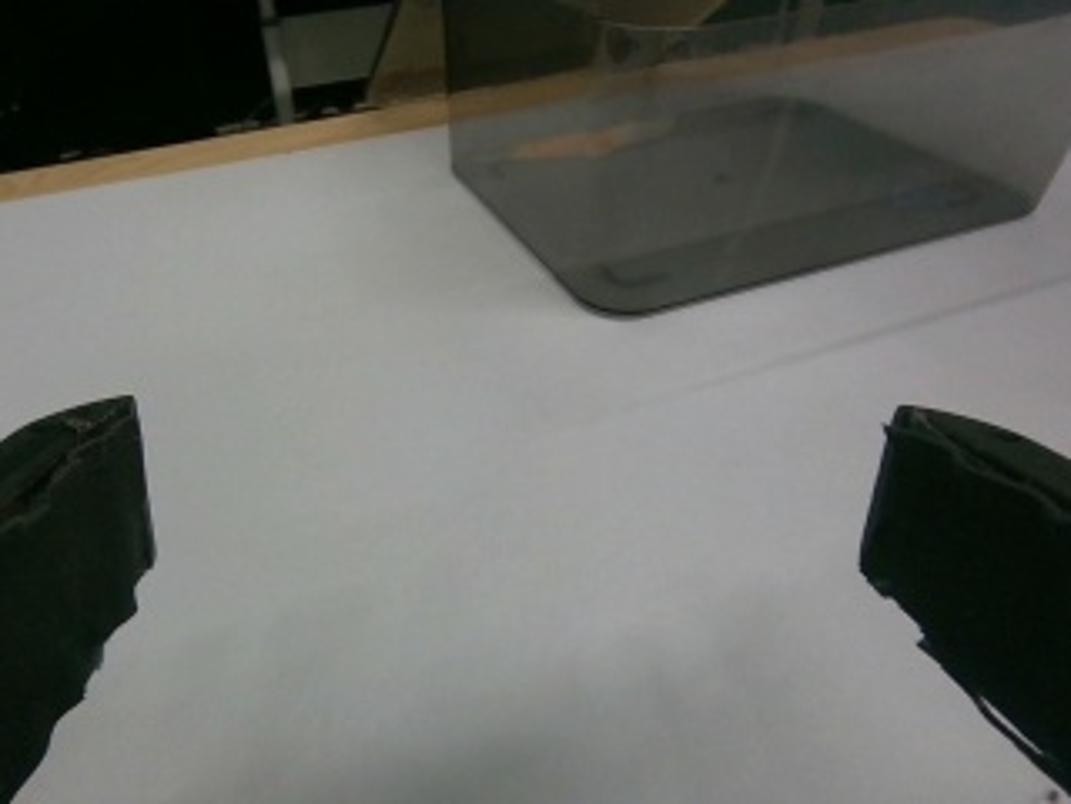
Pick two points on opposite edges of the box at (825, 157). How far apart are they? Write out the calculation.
Actual size ≈ 25.3 cm
Endpoints: (453, 157), (1062, 157)
Size in pixels = 1062 − 453 = 609 px
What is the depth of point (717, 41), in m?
0.208
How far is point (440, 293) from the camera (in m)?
0.287
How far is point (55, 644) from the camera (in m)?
0.070
